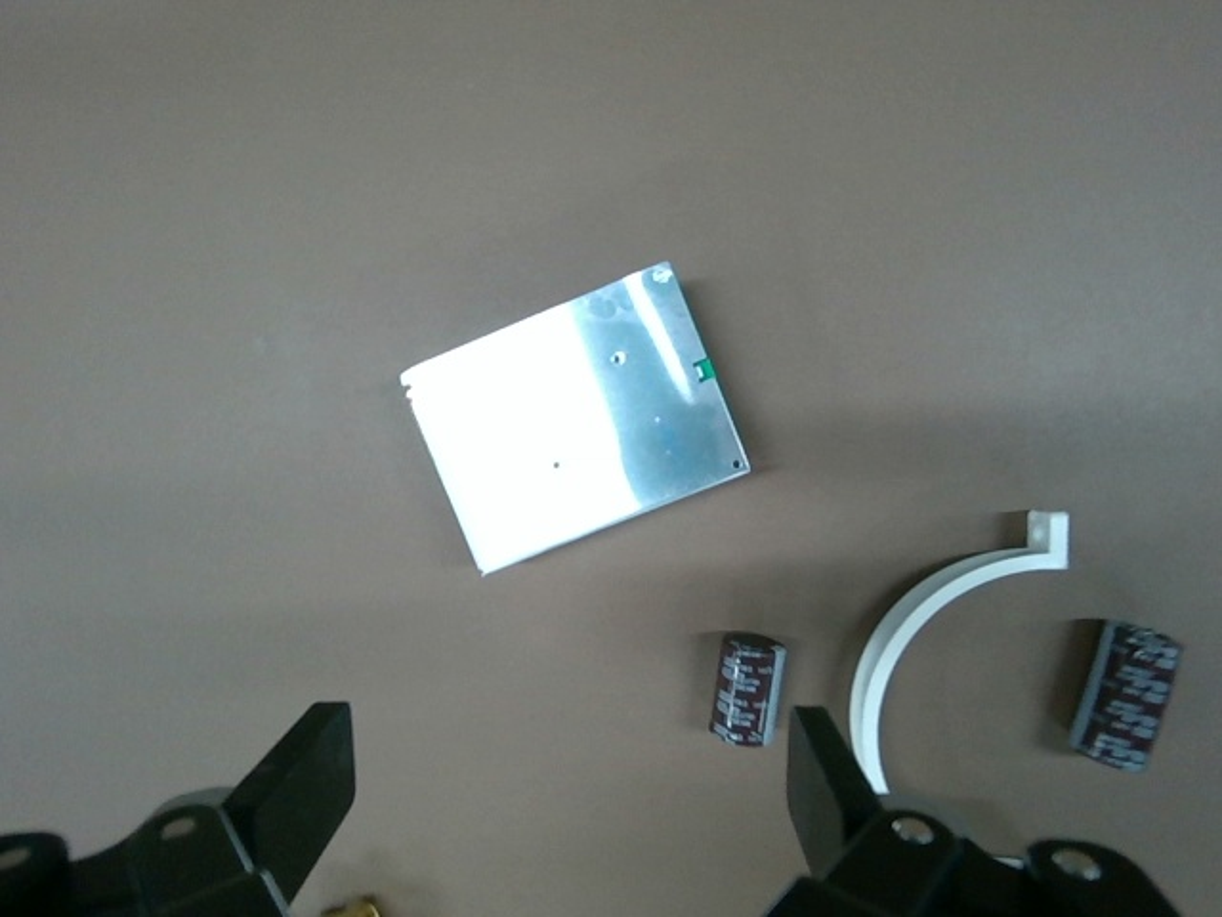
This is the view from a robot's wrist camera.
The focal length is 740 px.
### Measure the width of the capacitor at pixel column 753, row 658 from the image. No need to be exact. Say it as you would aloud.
Three centimetres

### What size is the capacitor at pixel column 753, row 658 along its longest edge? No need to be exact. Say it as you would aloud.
Five centimetres

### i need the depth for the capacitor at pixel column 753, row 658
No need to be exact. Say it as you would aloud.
Thirty-four centimetres

